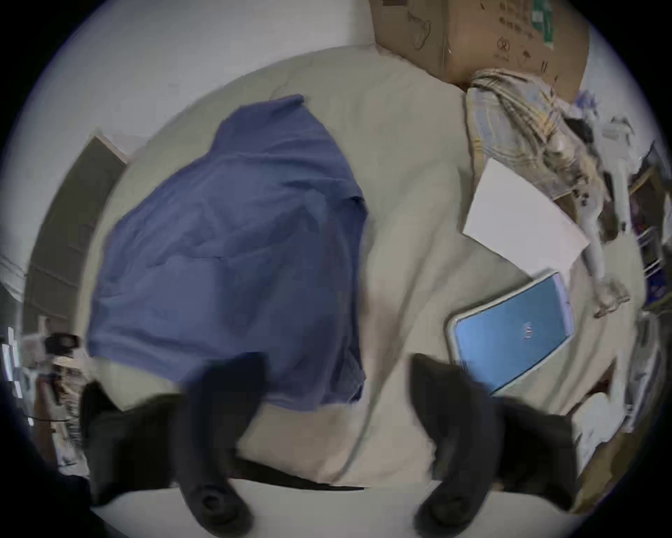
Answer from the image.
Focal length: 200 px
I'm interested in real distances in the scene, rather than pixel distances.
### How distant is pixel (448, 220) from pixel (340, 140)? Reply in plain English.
They're about 6.4 inches apart.

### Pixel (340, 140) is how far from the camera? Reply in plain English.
Looks like 8.5 inches.

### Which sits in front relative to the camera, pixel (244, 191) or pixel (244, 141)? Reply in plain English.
Pixel (244, 191) is nearer.

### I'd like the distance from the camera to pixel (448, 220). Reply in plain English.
6.3 inches from the camera.

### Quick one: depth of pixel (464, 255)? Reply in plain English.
Pixel (464, 255) sits about 5.8 inches away.

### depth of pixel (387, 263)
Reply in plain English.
6.2 inches, roughly.

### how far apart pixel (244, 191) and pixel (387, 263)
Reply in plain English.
My estimate is 8.8 inches.

